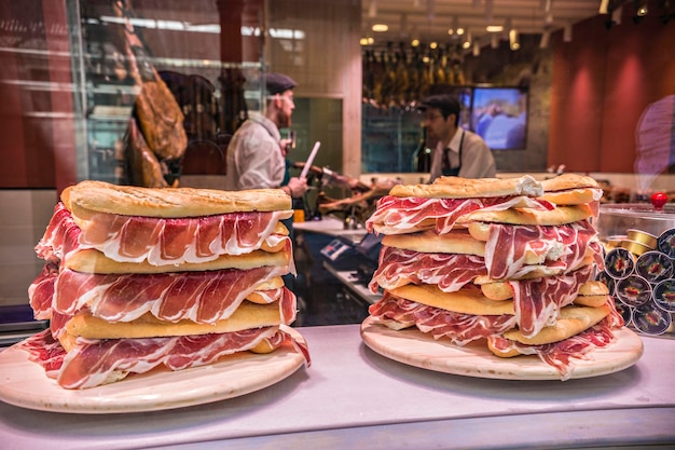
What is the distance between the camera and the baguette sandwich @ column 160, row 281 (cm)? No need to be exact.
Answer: approximately 64 cm
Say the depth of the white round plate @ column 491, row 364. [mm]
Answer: approximately 666 mm
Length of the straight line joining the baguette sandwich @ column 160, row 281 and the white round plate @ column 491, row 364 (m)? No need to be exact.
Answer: approximately 0.36 m
